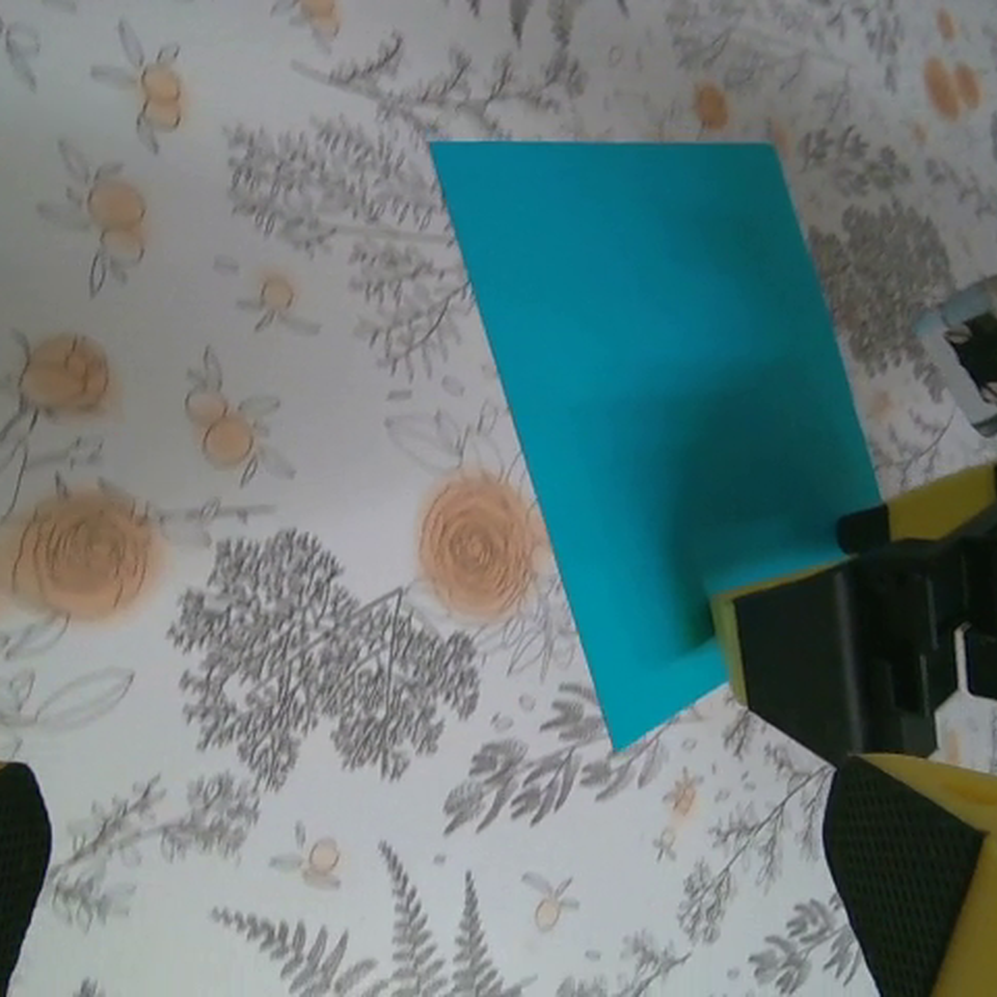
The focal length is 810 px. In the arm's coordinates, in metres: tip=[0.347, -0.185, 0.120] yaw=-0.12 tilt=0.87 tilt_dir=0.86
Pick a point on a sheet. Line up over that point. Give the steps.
Sheet: at (642, 372)
Spot straight below the gripper: (175, 749)
Error right in the picture ≈ 0.157 m
Error up in the picture ≈ 0.120 m
Picture right, in the arm's axes = (cos(yaw), sin(yaw)) = (cos(-0.12), sin(-0.12)) = (0.993, -0.120)
Picture up, in the arm's axes = (-sin(yaw), cos(yaw)) = (0.120, 0.993)
Move = error right * picture right + error up * picture up = 0.157 * (0.993, -0.120) + 0.120 * (0.120, 0.993) = (0.170, 0.100) m
Goal = tip + move = (0.347, -0.185) + (0.170, 0.100) = (0.517, -0.085) m
Length of the move = sqrt(0.170^2 + 0.100^2) = 0.197 m
Lined up before the move (within 0.02 m)? 0.197 >= 0.02, so no
